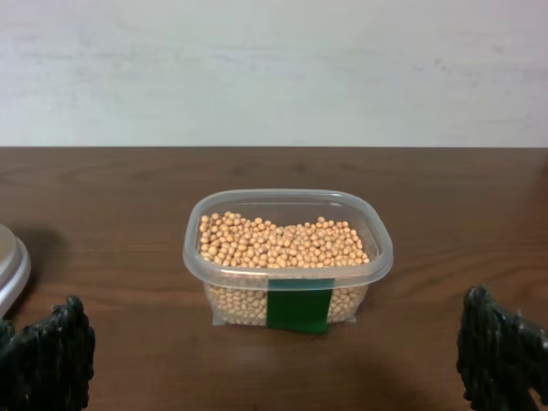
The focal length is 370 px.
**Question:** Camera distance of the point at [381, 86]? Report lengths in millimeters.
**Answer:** I'd say 594 millimeters.

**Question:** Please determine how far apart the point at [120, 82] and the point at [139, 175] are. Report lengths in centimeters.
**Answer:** About 15.0 centimeters apart.

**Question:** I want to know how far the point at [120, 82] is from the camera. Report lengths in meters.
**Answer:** About 0.548 meters from the camera.

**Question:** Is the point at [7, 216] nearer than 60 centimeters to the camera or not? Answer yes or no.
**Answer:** yes

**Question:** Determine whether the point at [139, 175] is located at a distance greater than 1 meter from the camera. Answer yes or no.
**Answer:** no

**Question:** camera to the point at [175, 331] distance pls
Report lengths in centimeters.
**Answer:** Somewhere near 29.4 centimeters.

